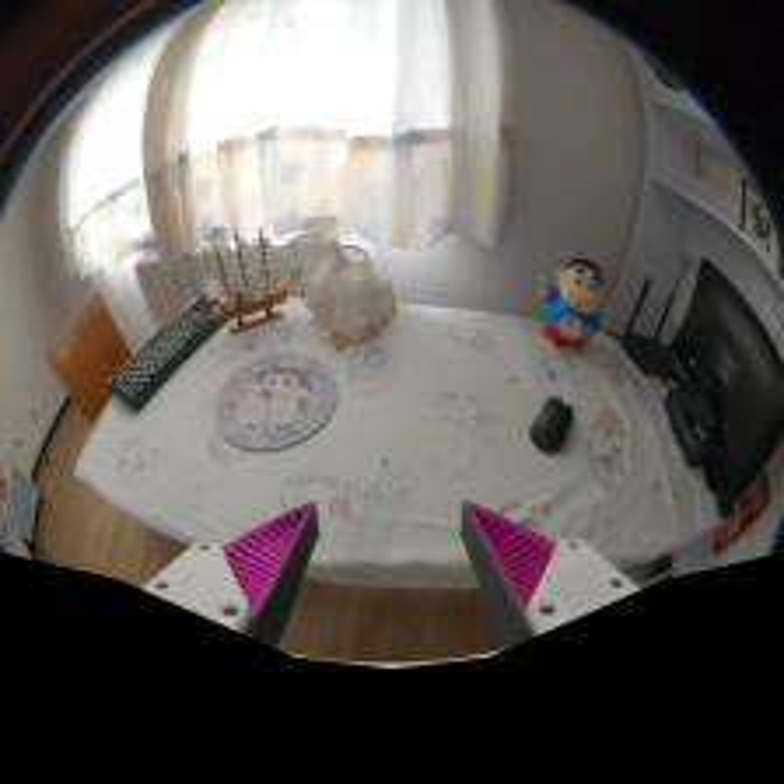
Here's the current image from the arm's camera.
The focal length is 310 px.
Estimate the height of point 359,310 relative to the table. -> It's 2.7 inches up.
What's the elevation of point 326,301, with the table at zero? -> It's 2.9 inches up.
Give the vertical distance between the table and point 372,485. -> It's 0.0 inches up.
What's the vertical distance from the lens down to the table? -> It's 15.3 inches up.
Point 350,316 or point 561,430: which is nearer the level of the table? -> Point 561,430 is lower.
